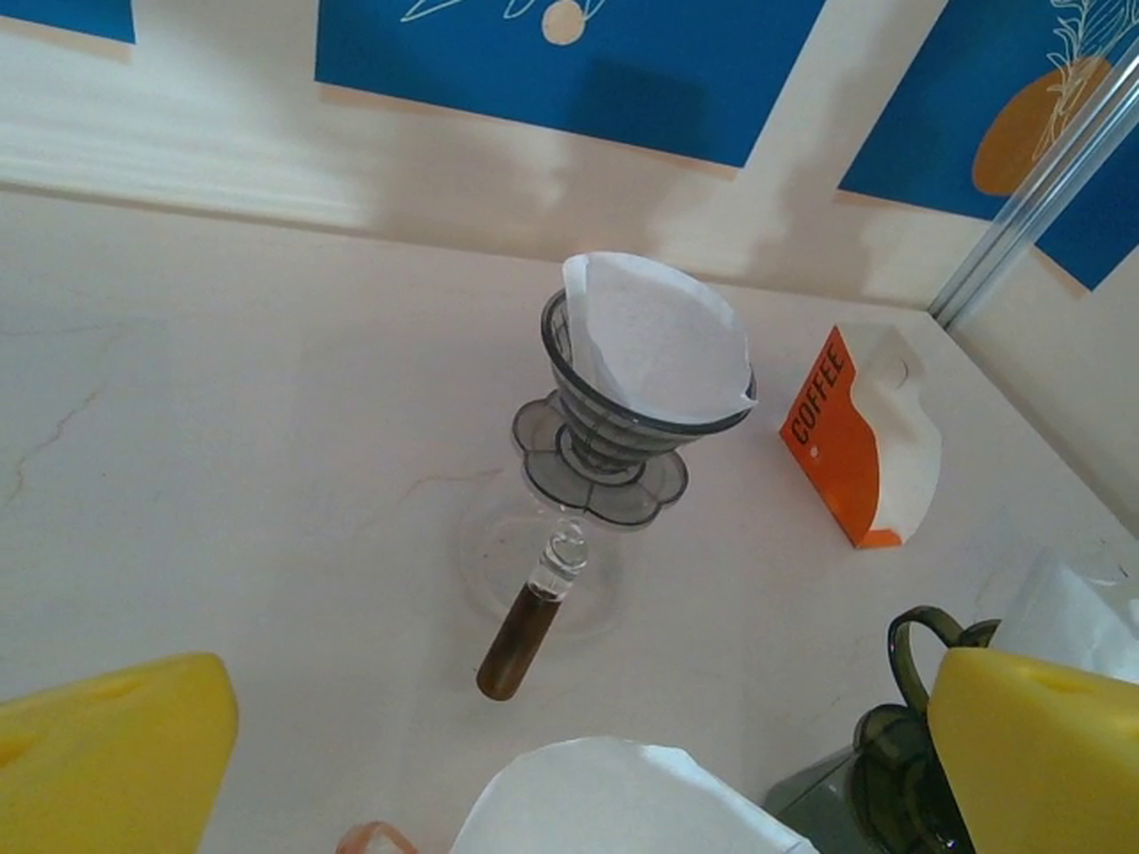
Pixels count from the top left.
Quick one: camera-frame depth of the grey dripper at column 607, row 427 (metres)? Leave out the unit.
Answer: 0.302
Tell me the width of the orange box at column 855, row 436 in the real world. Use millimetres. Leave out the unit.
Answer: 107
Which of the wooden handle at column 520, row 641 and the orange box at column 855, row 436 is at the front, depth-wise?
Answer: wooden handle
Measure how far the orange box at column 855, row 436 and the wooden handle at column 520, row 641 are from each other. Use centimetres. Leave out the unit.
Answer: 32.8
